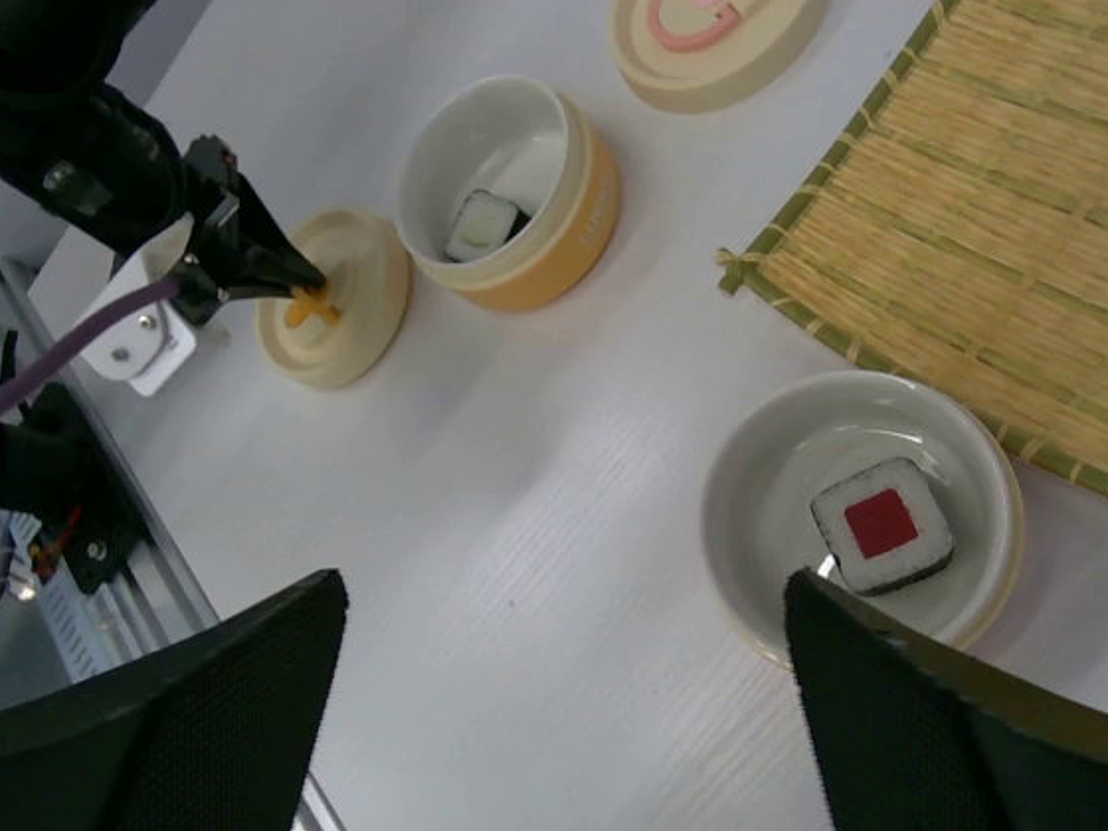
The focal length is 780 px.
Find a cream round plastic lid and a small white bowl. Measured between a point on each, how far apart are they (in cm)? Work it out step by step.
Cream round plastic lid: at (691, 56), depth: about 39.9 cm
Small white bowl: at (831, 424), depth: about 31.4 cm
Offset in the image plane: about 20.2 cm
Depth offset = 39.9 - 31.4 = 8.5 cm
Total distance = sqrt(offset in the image plane^2 + depth offset^2) = sqrt(20.2^2 + 8.5^2) = 21.9 cm
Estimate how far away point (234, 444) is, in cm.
52.5
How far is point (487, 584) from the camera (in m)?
0.40
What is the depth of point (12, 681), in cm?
58.4
